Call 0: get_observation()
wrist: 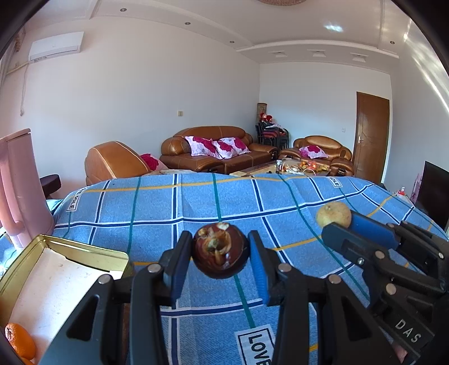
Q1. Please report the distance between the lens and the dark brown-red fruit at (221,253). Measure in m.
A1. 0.10 m

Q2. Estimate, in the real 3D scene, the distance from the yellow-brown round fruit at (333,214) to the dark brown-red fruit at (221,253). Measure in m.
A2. 0.08 m

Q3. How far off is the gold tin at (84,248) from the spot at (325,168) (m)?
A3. 2.49 m

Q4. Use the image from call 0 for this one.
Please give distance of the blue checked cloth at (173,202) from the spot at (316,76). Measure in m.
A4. 4.53 m

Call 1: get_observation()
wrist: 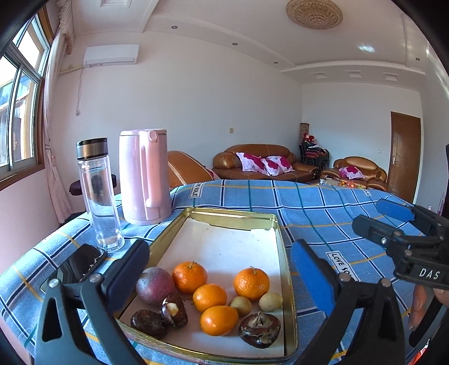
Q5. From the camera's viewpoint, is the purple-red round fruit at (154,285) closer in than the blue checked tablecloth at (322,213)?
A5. yes

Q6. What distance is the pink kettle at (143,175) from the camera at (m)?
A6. 0.35 m

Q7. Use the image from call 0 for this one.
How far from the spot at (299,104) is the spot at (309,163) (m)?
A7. 2.51 m

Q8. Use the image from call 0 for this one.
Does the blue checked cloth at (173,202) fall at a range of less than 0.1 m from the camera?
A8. no

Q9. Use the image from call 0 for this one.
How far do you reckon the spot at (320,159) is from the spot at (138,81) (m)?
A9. 3.36 m

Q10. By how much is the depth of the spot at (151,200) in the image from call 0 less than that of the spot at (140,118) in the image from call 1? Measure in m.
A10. 1.77 m

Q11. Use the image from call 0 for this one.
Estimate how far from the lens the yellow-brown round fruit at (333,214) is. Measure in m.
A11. 0.10 m

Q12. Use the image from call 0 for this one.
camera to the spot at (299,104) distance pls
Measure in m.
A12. 3.47 m

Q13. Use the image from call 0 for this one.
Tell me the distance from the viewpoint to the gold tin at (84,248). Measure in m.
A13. 0.16 m

